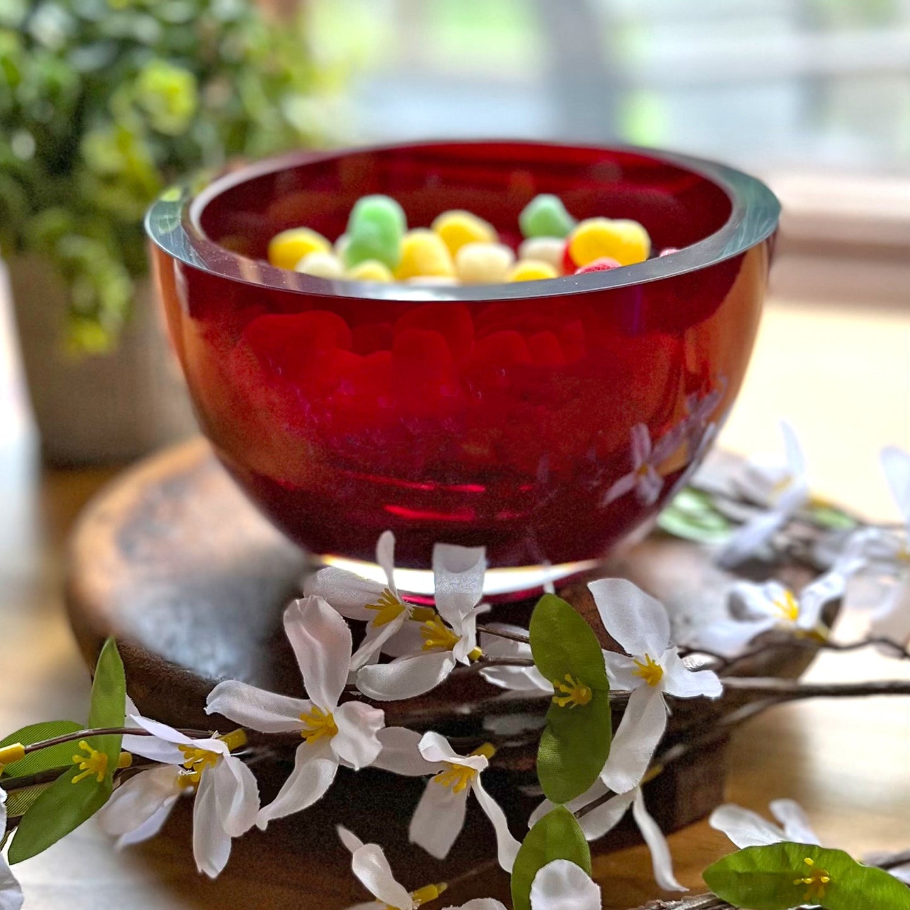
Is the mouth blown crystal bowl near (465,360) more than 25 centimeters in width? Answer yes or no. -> no
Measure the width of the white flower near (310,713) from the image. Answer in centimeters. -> ~4.5 centimeters
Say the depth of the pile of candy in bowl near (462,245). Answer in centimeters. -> ~53.3 centimeters
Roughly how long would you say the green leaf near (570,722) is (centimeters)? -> ~4.1 centimeters
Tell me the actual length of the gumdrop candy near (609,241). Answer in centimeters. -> ~2.1 centimeters
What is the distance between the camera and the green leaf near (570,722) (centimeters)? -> ~39.0 centimeters
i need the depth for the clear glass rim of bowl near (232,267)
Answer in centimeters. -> ~42.9 centimeters
